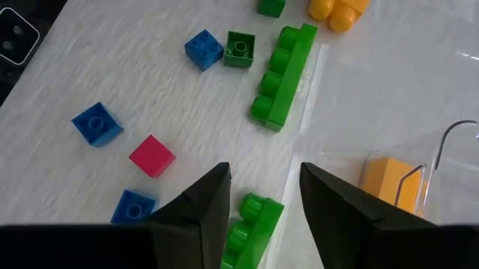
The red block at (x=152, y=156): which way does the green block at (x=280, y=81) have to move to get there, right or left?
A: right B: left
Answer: B
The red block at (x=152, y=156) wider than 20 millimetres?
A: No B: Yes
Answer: B
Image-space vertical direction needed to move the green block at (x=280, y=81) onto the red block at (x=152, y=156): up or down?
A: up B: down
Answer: B
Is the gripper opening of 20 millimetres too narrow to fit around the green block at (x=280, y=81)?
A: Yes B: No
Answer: A
